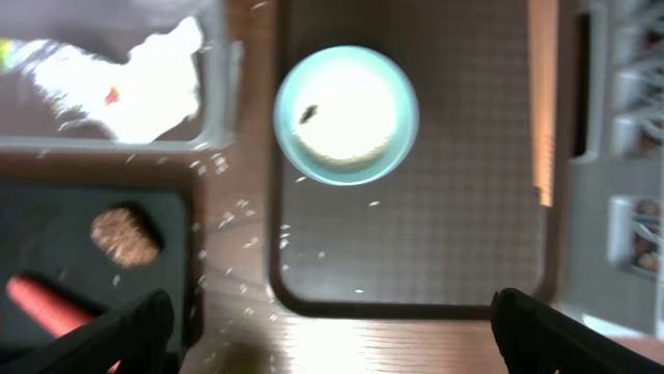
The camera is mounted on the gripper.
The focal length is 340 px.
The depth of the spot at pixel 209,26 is 310 mm.
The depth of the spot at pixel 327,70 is 306 mm.
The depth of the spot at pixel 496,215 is 347 mm.
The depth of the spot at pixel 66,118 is 318 mm.
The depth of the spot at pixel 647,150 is 271 mm.
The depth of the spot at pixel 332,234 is 341 mm.
